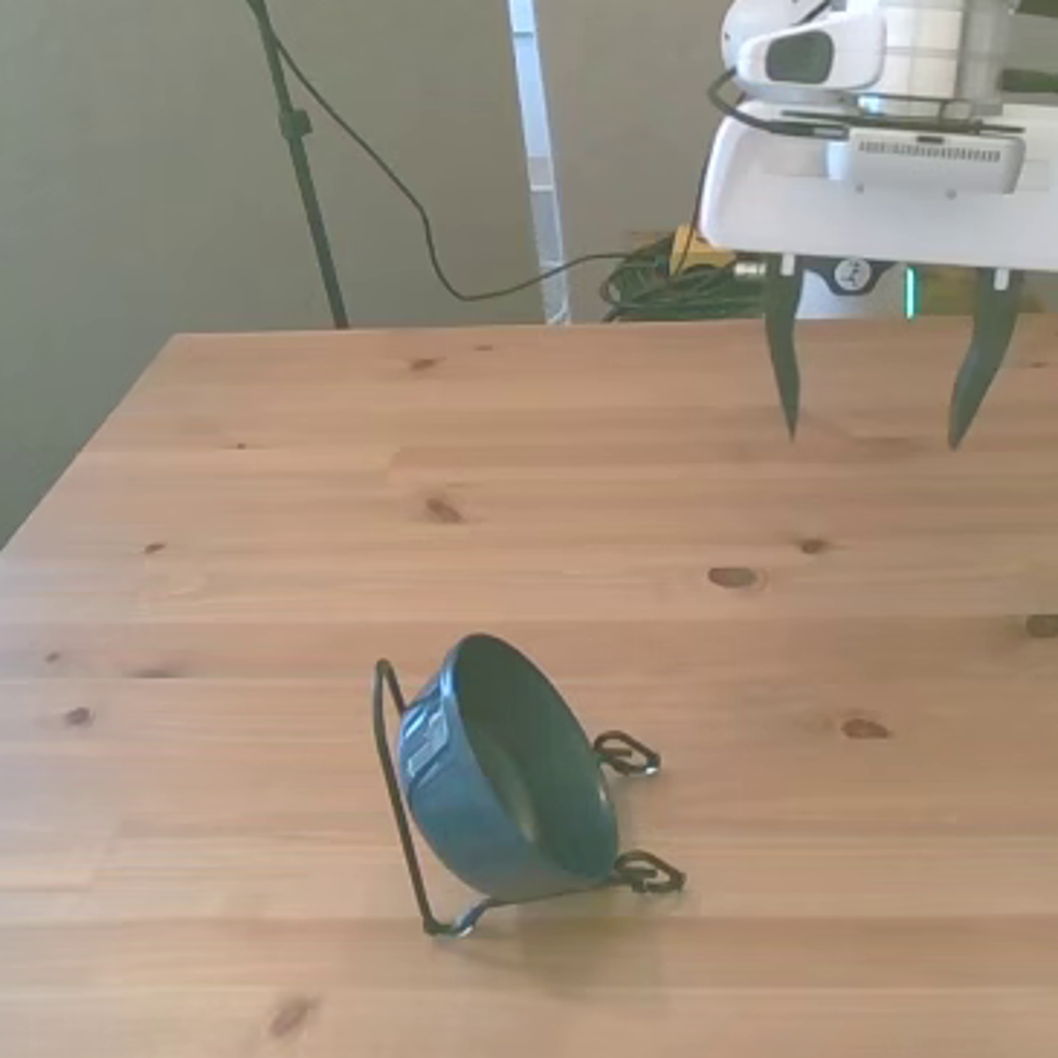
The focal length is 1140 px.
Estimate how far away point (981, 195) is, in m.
0.554
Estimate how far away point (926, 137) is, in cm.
53.6
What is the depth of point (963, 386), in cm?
58.9
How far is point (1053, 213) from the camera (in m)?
0.555
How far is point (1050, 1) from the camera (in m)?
0.605
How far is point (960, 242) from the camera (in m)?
0.561
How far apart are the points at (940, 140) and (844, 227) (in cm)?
6.1
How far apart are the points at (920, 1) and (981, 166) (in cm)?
8.8
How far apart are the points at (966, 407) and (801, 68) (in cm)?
19.4
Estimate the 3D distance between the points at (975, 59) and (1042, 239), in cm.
9.6
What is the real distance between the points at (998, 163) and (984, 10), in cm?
7.5
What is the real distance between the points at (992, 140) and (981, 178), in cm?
1.9
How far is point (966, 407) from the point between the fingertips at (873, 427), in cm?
5.0
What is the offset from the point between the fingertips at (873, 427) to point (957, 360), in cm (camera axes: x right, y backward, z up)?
4.2, 1.4, 3.5
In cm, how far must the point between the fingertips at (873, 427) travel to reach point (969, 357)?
6.3
